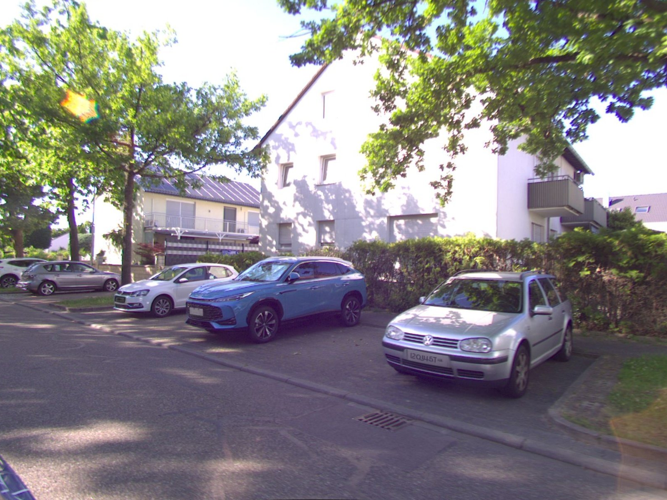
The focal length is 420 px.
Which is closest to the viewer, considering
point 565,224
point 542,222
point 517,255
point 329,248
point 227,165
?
point 517,255

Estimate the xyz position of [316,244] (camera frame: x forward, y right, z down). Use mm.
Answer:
(17760, -754, -221)

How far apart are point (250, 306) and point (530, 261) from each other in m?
6.70

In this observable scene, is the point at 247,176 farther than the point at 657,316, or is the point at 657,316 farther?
the point at 247,176

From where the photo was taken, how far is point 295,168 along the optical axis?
1867 centimetres

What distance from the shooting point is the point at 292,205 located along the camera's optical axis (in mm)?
18687

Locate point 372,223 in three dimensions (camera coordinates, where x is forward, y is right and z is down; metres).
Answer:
(15.96, 1.48, -0.98)

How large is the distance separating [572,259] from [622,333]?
1.81 m

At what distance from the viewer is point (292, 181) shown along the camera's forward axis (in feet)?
60.9

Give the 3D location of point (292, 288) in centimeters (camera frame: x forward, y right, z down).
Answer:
(855, -85, 76)

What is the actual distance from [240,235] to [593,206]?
81.7 feet

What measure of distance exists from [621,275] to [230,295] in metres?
7.90

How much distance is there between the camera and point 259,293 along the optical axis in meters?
7.89

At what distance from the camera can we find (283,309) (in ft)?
27.1

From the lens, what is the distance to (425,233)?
583 inches

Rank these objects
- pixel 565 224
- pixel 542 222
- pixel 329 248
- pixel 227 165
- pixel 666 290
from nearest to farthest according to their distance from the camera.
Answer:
pixel 666 290
pixel 227 165
pixel 329 248
pixel 542 222
pixel 565 224

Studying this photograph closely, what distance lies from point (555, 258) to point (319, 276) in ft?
17.6

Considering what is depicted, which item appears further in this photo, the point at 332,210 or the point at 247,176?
the point at 332,210

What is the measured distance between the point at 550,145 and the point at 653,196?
53427 mm

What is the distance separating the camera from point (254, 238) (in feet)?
105

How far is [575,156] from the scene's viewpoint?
20.3 metres

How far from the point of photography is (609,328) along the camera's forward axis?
892cm
